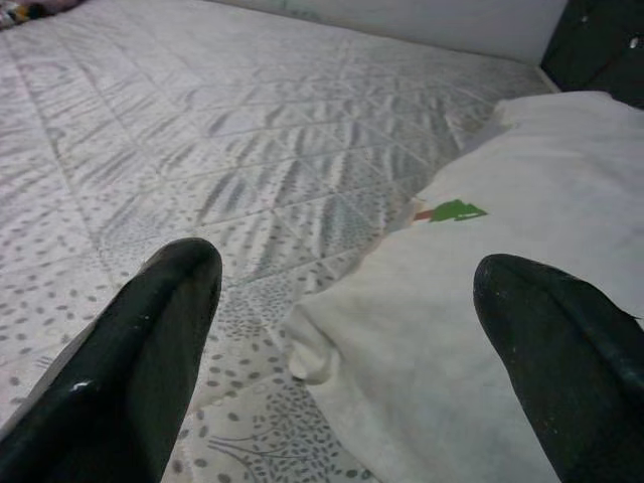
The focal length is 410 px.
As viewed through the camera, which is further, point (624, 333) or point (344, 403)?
point (344, 403)

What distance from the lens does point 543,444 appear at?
7.8cm

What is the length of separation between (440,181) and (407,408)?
21.6 centimetres

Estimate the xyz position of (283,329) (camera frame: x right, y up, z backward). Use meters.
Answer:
(-0.039, -0.079, -0.368)

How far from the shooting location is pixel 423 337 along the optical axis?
0.877ft

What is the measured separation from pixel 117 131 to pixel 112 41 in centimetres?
42.7

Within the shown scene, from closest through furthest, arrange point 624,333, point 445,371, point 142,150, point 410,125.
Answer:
point 624,333 < point 445,371 < point 142,150 < point 410,125

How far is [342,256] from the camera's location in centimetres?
45.6

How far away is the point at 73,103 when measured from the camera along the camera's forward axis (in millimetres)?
639

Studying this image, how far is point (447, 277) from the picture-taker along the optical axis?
28.0 centimetres

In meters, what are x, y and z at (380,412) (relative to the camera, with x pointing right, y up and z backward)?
(0.038, -0.119, -0.285)

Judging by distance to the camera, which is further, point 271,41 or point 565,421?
point 271,41

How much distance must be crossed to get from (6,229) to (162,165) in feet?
0.618

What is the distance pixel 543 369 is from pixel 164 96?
2.478 feet

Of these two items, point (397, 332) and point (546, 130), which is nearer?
point (397, 332)

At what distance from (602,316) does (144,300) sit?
0.250ft

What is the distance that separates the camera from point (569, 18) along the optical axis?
1.098 meters

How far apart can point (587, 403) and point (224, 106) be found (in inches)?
28.54

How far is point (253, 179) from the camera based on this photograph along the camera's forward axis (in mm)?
546

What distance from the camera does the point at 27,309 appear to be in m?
0.342

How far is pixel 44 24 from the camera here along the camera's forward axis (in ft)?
2.977

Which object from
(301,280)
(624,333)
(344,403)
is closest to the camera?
(624,333)

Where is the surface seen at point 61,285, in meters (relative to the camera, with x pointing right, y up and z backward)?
(-0.238, -0.040, -0.367)
